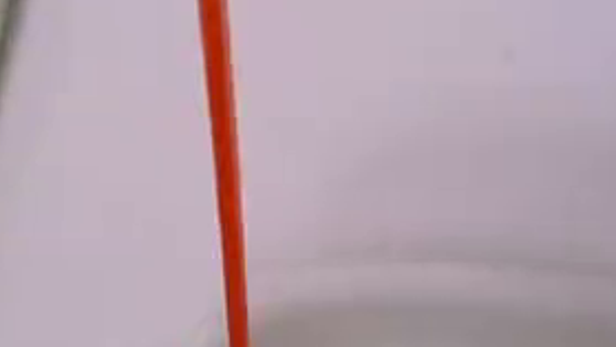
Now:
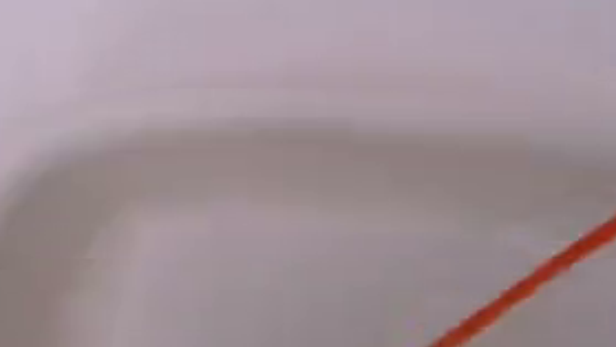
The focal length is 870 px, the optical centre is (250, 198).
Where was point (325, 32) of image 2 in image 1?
[562, 193]
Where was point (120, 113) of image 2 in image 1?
[348, 275]
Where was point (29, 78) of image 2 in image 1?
[268, 212]
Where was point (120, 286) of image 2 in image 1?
out of view
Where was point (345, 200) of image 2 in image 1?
out of view
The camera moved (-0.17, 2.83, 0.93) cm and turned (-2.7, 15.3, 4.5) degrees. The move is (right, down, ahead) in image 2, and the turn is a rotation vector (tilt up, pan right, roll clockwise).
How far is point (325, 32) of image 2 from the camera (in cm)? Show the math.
Same point in image 1: (562, 193)
Lens distortion: small
Without the rotation = (562, 193) rotated by (2.7, -15.3, -4.5) degrees = (315, 139)
Parallax in y = 139 - 32 = 107 px
Pixels from centre = 139 - 198 = -59 px
Depth = (focal length * move down - pixels from centre * move ahead) / parallax = (870 * 2.83 - (-59) * 0.93) / 107 = (2462.1 - (-54.87)) / 107 = 2516.97 / 107 = 23.5 cm
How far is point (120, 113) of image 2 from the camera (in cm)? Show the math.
Same point in image 1: (348, 275)
Lens distortion: small
Without the rotation = (348, 275) rotated by (2.7, -15.3, -4.5) degrees = (119, 235)
Parallax in y = 235 - 113 = 122 px
Pixels from centre = 235 - 198 = 37 px
Depth = (focal length * move down - pixels from centre * move ahead) / parallax = (870 * 2.83 - 37 * 0.93) / 122 = (2462.1 - 34.41) / 122 = 2427.69 / 122 = 19.9 cm
